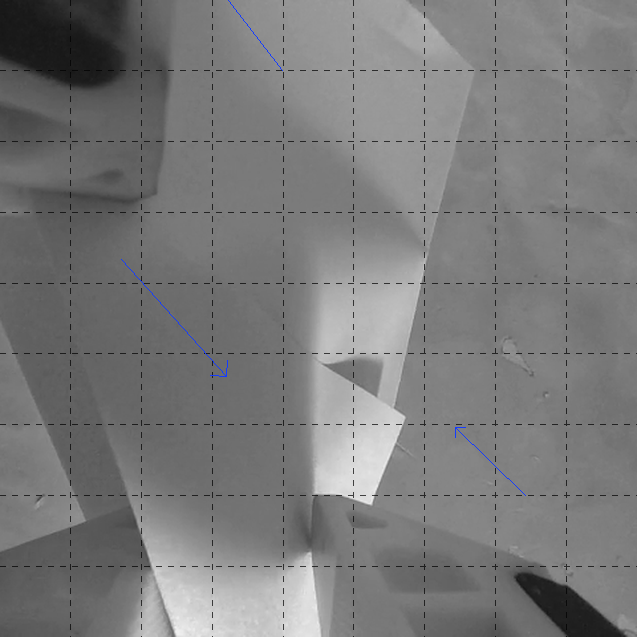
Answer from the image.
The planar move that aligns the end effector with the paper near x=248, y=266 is 0.0 cm to the left and 3.1 cm up.
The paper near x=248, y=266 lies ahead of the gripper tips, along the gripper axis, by 5.0 cm.
